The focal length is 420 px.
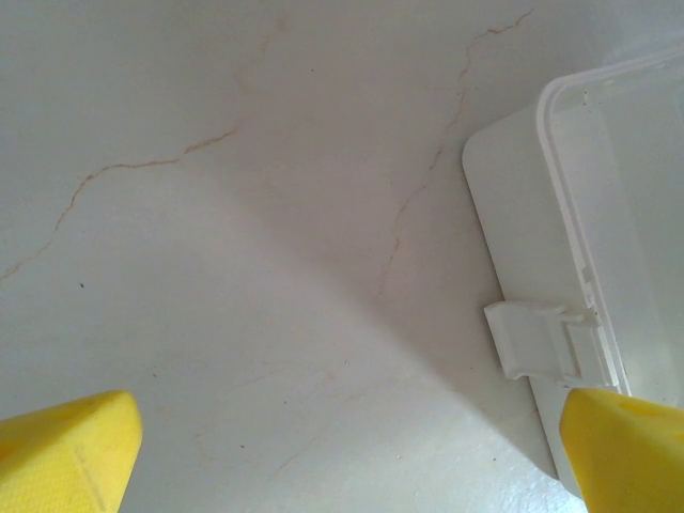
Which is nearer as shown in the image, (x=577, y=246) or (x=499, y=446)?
(x=577, y=246)

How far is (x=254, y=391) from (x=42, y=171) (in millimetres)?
137

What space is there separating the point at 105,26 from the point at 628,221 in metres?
0.359

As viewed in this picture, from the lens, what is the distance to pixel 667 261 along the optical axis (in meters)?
0.333

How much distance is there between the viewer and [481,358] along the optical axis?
0.262 m

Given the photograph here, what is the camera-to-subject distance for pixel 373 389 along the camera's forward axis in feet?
0.766

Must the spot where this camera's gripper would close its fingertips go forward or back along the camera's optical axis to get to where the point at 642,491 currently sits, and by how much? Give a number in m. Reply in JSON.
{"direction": "back", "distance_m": 0.024}

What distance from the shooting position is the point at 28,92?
0.581 ft

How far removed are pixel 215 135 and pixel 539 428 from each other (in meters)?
0.270

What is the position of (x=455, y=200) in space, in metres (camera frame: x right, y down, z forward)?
(0.070, -0.034, 0.259)

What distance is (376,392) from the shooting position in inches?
9.21

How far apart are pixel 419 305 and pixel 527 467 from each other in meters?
0.137

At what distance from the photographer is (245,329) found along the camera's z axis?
208 millimetres

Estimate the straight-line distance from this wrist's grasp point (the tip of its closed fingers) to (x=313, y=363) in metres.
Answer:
0.130

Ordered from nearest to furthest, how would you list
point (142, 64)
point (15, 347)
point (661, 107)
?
1. point (15, 347)
2. point (142, 64)
3. point (661, 107)

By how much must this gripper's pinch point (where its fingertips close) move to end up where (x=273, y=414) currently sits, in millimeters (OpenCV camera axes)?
(-37, 45, 118)

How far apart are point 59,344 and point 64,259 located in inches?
1.44

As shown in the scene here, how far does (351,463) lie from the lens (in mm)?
226

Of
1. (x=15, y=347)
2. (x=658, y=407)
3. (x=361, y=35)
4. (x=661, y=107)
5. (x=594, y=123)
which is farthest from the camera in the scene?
(x=661, y=107)

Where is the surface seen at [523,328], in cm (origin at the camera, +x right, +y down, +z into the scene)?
(10.5, 4.2, 24.2)

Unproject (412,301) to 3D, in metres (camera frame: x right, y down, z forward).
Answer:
(0.040, 0.027, 0.245)

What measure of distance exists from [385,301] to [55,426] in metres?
0.181

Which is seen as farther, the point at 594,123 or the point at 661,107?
the point at 661,107

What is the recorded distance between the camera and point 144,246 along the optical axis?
19.2 cm

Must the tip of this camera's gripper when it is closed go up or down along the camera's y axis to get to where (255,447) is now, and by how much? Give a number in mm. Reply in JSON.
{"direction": "down", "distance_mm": 60}

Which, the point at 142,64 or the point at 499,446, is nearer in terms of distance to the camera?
the point at 142,64

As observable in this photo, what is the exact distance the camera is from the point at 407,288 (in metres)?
0.244
